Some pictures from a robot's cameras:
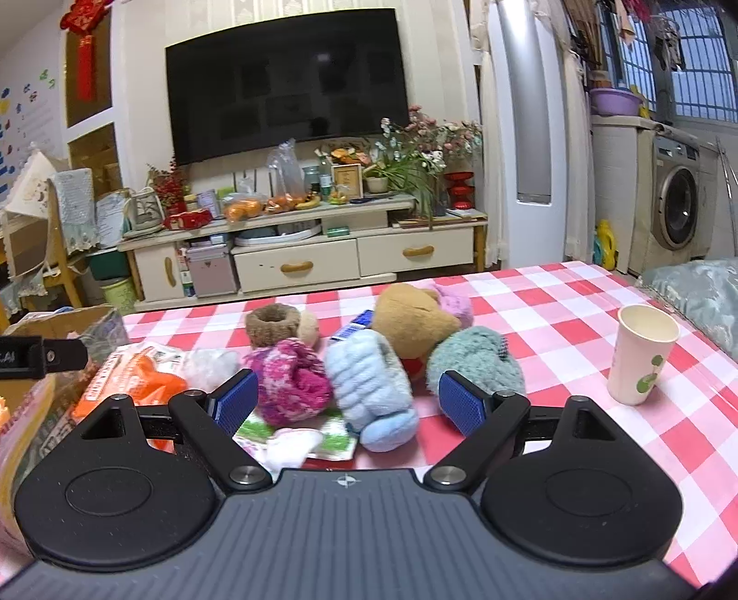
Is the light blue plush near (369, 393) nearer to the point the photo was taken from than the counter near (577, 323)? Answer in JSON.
{"estimate": true}

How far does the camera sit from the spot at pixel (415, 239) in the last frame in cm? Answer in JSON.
{"estimate_cm": 138.5}

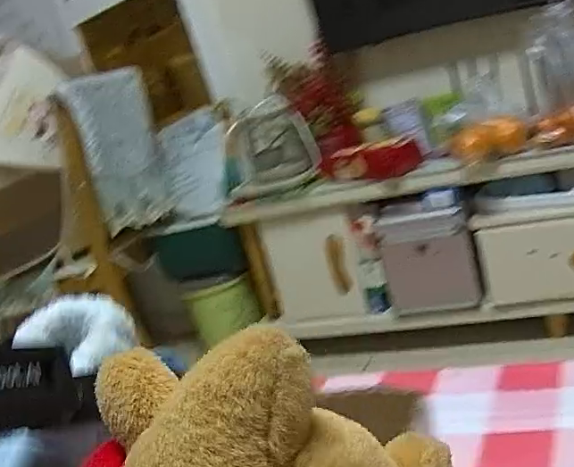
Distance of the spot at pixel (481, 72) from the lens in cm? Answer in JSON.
{"estimate_cm": 148.9}

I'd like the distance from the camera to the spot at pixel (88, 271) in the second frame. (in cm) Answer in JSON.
{"estimate_cm": 160.8}

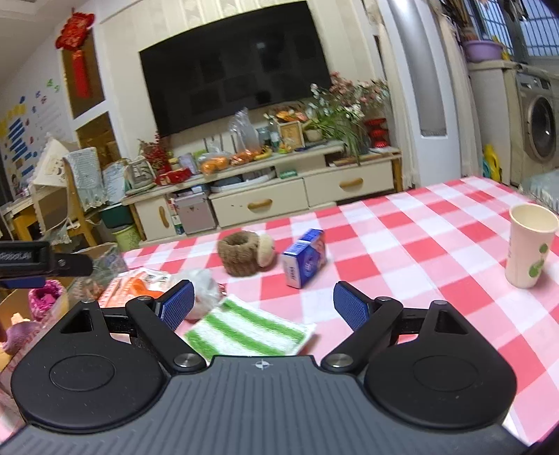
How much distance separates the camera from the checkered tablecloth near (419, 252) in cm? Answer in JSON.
{"estimate_cm": 30.1}

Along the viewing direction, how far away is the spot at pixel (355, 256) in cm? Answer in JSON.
{"estimate_cm": 34.3}

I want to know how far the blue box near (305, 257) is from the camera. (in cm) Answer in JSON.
{"estimate_cm": 30.6}

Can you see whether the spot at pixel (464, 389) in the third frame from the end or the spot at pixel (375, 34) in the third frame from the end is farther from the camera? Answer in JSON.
{"estimate": "spot at pixel (375, 34) in the third frame from the end"}

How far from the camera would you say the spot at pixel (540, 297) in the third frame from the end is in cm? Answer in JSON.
{"estimate_cm": 44.3}

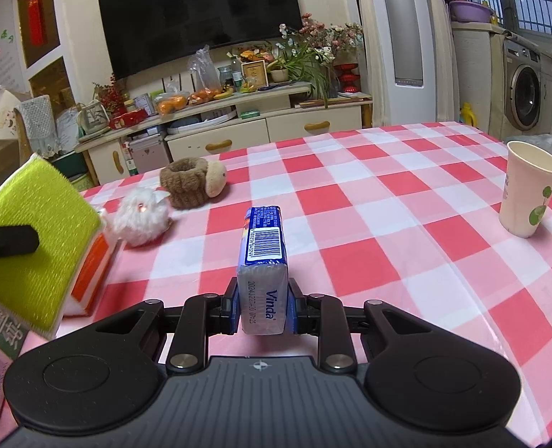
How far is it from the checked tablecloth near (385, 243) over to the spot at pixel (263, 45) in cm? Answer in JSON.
{"estimate_cm": 146.0}

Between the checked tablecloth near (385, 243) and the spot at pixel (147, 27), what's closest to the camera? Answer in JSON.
{"estimate": "checked tablecloth near (385, 243)"}

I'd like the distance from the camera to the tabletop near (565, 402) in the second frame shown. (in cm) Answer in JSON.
{"estimate_cm": 40.3}

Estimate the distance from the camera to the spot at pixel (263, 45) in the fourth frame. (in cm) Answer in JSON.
{"estimate_cm": 124.5}

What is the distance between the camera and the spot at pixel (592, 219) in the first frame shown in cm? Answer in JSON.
{"estimate_cm": 121.8}

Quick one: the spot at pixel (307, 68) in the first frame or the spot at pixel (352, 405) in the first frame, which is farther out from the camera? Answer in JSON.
{"estimate": "spot at pixel (307, 68) in the first frame"}

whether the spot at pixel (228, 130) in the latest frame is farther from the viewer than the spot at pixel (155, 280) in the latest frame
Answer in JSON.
{"estimate": true}

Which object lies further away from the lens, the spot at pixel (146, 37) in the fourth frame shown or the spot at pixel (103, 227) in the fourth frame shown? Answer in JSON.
{"estimate": "spot at pixel (146, 37) in the fourth frame shown"}

